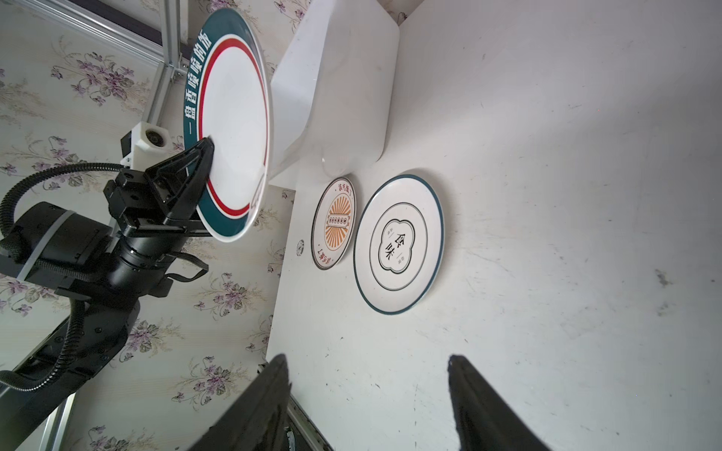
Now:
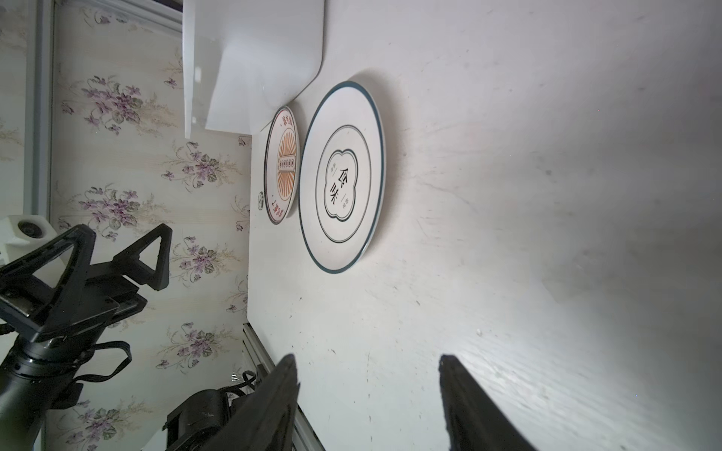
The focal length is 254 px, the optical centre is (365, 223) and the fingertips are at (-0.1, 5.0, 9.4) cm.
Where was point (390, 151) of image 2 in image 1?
[446, 228]
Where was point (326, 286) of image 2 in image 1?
[374, 327]
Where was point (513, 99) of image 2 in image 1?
[537, 210]
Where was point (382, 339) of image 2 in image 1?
[432, 372]
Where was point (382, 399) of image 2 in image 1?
[430, 425]
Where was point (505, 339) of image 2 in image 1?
[537, 366]
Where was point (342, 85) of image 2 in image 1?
[406, 175]
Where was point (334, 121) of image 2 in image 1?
[393, 198]
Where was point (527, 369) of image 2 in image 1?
[552, 386]
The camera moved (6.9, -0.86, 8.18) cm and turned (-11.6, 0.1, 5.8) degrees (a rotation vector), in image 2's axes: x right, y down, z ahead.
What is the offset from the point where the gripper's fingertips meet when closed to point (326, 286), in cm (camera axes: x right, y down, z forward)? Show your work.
Match in image 1: (374, 327)
Lens distortion: small
Without the rotation = (374, 327) rotated by (11.6, -0.1, -5.8) degrees = (380, 270)
Shift in x = 380 − 326 = 54 px
Pixels from centre = 380 − 365 = 15 px
Depth = (focal length × move right − pixels from centre × move ahead) ÷ shift = (254 × 6.9 − 15 × 8.18) ÷ 54 = (1752.6 − 122.7) ÷ 54 = 1629.9 ÷ 54 = 30.2 cm
Right of the camera ≈ -4.6 cm
Down from the camera ≈ 7.1 cm
Offset = (right, down, depth) − fingertips = (-4.6, 7.1, 30.2) − (-0.1, 5.0, 9.4) = (-4.5, 2.1, 20.8) cm
If I closed now, would that point be between the fingertips? no
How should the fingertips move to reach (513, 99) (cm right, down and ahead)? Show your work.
Match in image 1: (537, 210)
Lens distortion: small, but non-square pixels can throw off triangulation
Depth ≈ 13.5 cm
Right of the camera ≈ 7.9 cm
Down from the camera ≈ -6.2 cm
Offset = (right, down, depth) − fingertips = (7.9, -6.2, 13.5) − (-0.1, 5.0, 9.4) = (8.0, -11.2, 4.1) cm
If I closed now, would that point be between the fingertips? no
